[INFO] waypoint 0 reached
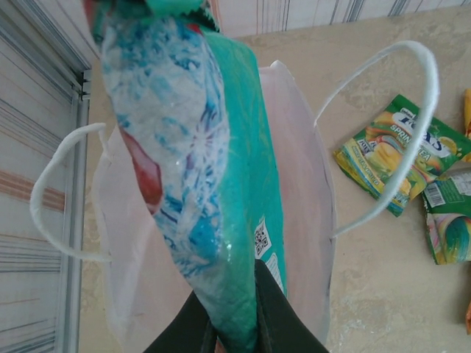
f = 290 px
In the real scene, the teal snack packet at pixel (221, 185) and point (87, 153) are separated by 513 millimetres, point to point.
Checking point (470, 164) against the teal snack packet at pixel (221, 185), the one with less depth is the teal snack packet at pixel (221, 185).
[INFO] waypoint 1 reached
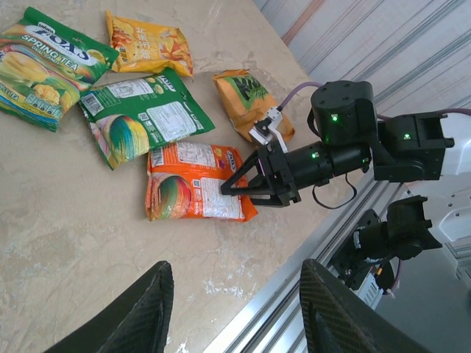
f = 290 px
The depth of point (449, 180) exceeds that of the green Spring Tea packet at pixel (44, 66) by 344 millimetres.
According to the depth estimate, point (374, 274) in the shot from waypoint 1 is 558 millimetres from the camera.
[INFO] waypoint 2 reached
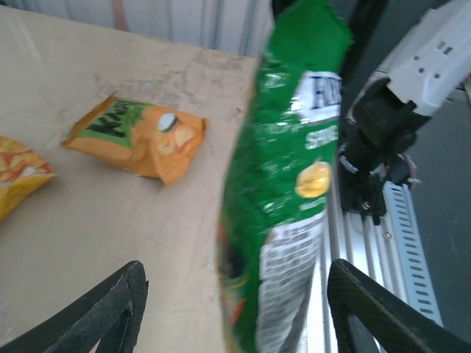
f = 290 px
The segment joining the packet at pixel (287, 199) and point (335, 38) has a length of 48 millimetres.
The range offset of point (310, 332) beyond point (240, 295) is 252 millimetres.
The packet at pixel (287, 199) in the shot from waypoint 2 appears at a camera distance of 78 millimetres.
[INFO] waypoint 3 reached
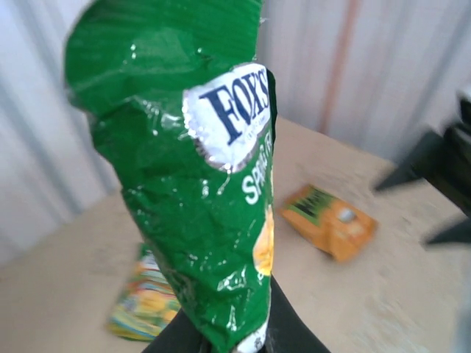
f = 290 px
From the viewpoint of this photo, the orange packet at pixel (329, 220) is 564 millimetres away.
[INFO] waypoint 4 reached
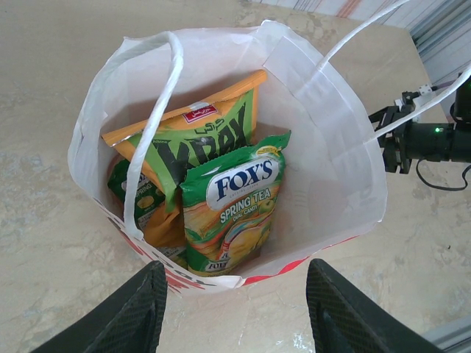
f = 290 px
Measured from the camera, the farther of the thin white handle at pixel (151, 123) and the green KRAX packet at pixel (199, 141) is the green KRAX packet.
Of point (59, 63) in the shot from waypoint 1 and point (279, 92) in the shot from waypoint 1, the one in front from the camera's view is point (59, 63) in the shot from waypoint 1.
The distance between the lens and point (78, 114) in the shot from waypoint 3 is 538 millimetres.
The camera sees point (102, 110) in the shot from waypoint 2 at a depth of 426 millimetres.
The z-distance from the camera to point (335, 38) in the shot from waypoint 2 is 82 millimetres.
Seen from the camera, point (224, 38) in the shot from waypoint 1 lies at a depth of 640 millimetres.
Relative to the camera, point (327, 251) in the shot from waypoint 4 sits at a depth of 478 millimetres.
